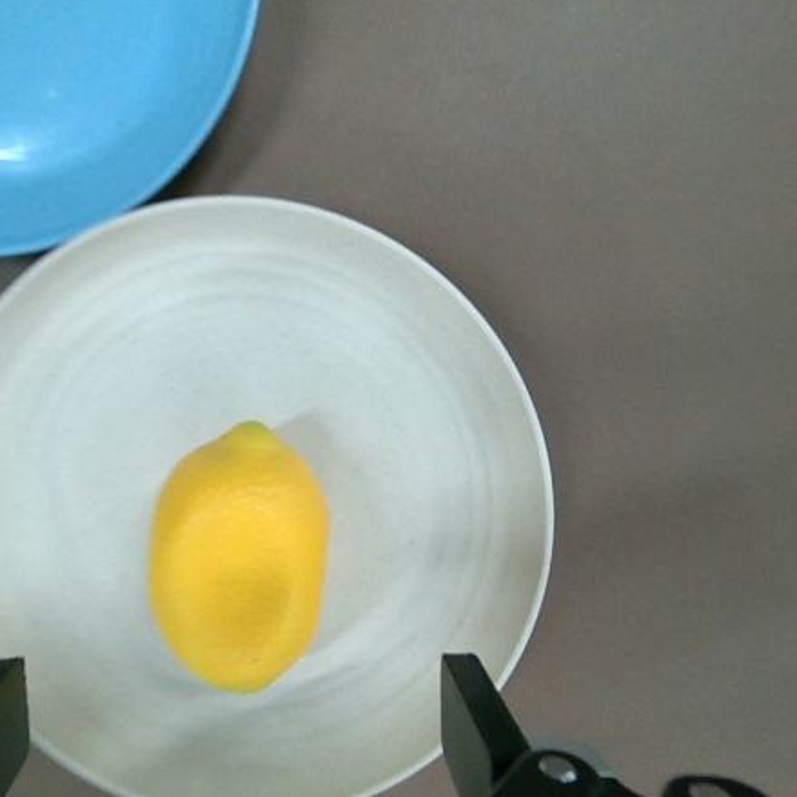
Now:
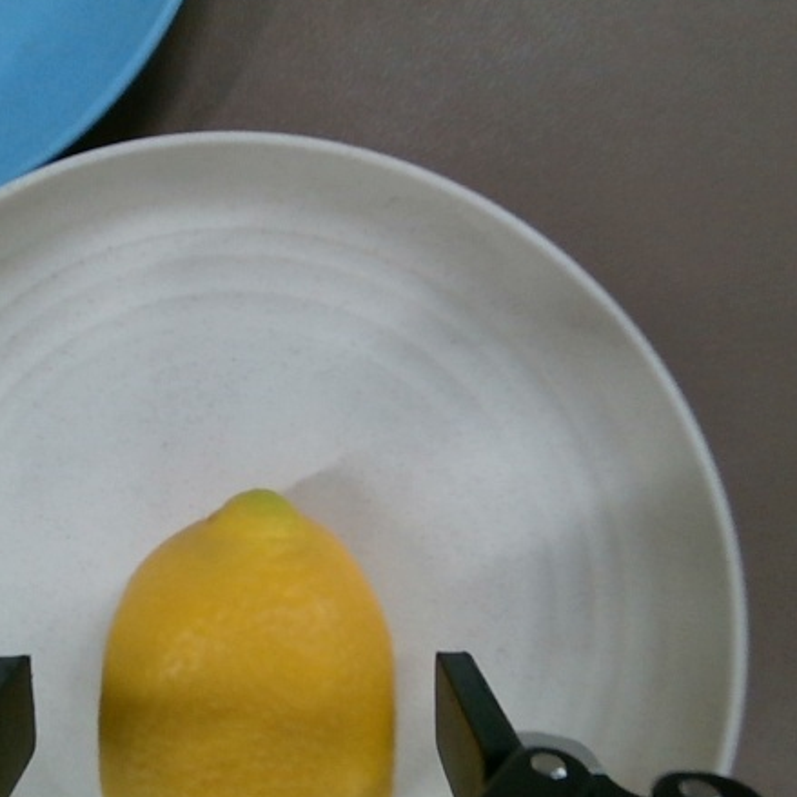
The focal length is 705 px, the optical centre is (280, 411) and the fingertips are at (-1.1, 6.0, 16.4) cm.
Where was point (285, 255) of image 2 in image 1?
[282, 272]
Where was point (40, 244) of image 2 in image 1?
[123, 258]
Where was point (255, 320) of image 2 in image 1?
[260, 313]
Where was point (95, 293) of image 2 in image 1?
[155, 289]
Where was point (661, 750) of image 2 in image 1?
[505, 608]
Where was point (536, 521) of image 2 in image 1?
[439, 459]
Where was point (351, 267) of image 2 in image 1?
[325, 282]
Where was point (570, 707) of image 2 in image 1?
[454, 583]
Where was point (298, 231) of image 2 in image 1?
[291, 257]
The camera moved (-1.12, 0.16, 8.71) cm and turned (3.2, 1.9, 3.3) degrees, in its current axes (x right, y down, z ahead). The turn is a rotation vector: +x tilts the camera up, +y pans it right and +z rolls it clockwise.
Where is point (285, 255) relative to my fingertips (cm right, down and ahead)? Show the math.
Same point in image 1: (282, 272)
Lens distortion: small
With the camera's turn undone = (282, 272) rotated by (-3.2, -1.9, -3.3) degrees = (252, 313)
Disparity in y = 313 - 255 = 58 px
Pixels from centre = 313 - 411 = -98 px
Depth = (focal length × move down - pixels from centre × move ahead) / disparity = (705 × 0.16 - (-98) × 8.71) / 58 = (112.8 - (-853.58)) / 58 = 966.38 / 58 = 16.7 cm
Right of the camera = (x - centre x) × depth / focal length = (285 - 280) × 16.7 / 705 = 0.1 cm
Down from the camera = (y - centre y) × depth / focal length = (255 - 411) × 16.7 / 705 = -3.7 cm
Offset = (right, down, depth) - fingertips = (0.1, -3.7, 16.7) - (-1.1, 6.0, 16.4) = (1.2, -9.7, 0.3) cm
Between the fingers? no
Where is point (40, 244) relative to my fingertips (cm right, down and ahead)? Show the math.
Same point in image 1: (123, 258)
Lens distortion: small
With the camera's turn undone = (123, 258) rotated by (-3.2, -1.9, -3.3) degrees = (93, 308)
Disparity in y = 308 - 244 = 64 px
Pixels from centre = 308 - 411 = -103 px
Depth = (focal length × move down - pixels from centre × move ahead) / disparity = (705 × 0.16 - (-103) × 8.71) / 64 = (112.8 - (-897.13)) / 64 = 1009.93 / 64 = 15.8 cm
Right of the camera = (x - centre x) × depth / focal length = (40 - 280) × 15.8 / 705 = -5.4 cm
Down from the camera = (y - centre y) × depth / focal length = (244 - 411) × 15.8 / 705 = -3.7 cm
Offset = (right, down, depth) - fingertips = (-5.4, -3.7, 15.8) - (-1.1, 6.0, 16.4) = (-4.3, -9.7, -0.6) cm
Between the fingers? no
